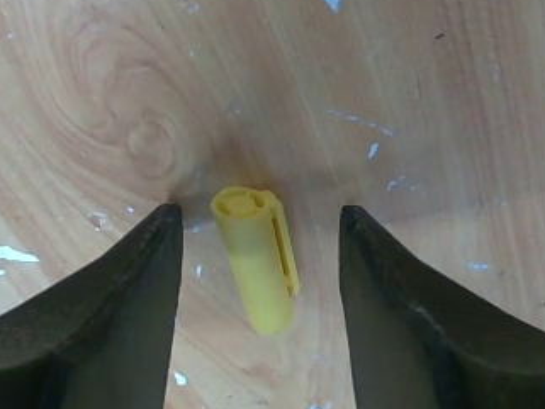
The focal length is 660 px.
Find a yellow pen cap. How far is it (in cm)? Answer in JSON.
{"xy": [248, 214], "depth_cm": 14.2}
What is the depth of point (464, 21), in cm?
12.1
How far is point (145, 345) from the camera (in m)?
0.100
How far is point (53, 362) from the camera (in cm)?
6.3
